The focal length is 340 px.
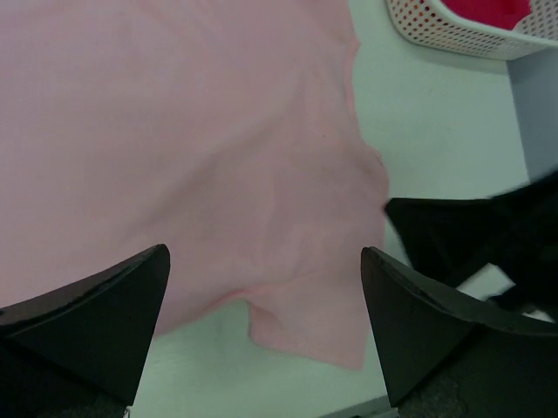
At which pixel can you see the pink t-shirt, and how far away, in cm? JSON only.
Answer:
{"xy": [192, 157], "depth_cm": 36.7}

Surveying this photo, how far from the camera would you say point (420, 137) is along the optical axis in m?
0.501

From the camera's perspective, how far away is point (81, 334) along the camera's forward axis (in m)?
0.083

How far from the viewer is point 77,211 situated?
0.320 metres

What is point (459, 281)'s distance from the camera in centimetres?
19.4

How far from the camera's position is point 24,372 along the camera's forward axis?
0.213 feet

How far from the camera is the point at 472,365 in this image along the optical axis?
0.210ft

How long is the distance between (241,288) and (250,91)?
230mm

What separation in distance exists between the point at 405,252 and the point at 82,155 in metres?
0.303

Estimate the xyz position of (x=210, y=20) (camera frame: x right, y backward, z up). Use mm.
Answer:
(-78, -400, 227)

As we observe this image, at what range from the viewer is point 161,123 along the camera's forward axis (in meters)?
0.360

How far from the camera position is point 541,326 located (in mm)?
65

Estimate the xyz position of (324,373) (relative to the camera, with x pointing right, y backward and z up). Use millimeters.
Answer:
(55, -393, -185)

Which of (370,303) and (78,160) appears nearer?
(370,303)

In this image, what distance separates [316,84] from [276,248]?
22.0cm

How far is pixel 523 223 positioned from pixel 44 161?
372mm

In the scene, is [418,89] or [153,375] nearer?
[153,375]

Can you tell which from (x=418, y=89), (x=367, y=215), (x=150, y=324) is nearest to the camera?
(x=150, y=324)
